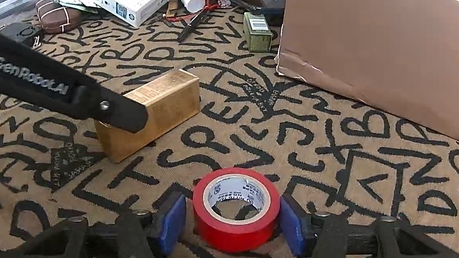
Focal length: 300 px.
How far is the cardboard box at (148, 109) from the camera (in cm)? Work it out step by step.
Physical span ≈ 3.7 cm
Edges: (135, 89), (163, 134)
Span in the image = √((163 − 135)² + (134 − 89)²) = 53 px
Depth = focal length × physical span ÷ span in the image = 300 × 3.7 ÷ 53 = 20.9 cm
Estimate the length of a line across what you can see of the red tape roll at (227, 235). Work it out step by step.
Physical span ≈ 4.2 cm
Edges: (232, 167), (242, 251)
Span in the image = √((242 − 232)² + (251 − 167)²) = 85 px
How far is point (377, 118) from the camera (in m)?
0.236
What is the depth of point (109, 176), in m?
0.176
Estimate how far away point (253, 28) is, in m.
0.299
